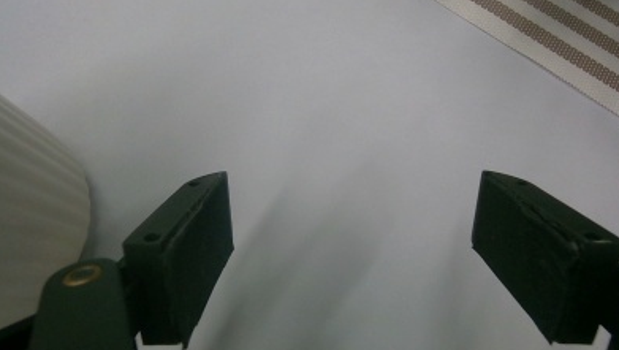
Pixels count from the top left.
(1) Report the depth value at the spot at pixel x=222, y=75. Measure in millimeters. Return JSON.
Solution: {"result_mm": 153}
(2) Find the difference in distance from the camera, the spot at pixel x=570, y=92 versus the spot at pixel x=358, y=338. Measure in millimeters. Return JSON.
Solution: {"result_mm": 47}
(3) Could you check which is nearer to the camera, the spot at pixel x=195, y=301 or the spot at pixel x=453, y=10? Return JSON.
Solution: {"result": "spot at pixel x=195, y=301"}
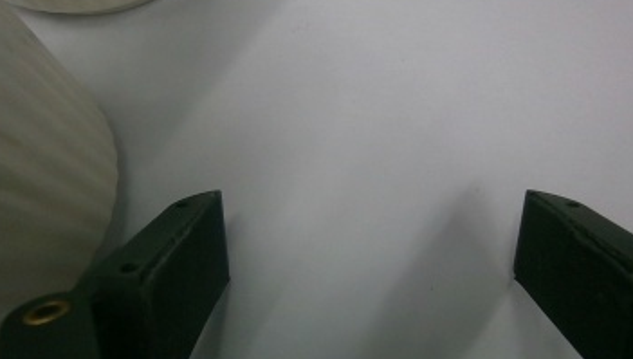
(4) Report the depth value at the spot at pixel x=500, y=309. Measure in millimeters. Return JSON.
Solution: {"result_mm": 102}
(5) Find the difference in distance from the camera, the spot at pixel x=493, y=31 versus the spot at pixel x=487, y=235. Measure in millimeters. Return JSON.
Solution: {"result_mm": 23}
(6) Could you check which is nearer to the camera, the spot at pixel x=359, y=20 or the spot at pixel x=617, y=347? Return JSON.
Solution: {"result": "spot at pixel x=617, y=347"}
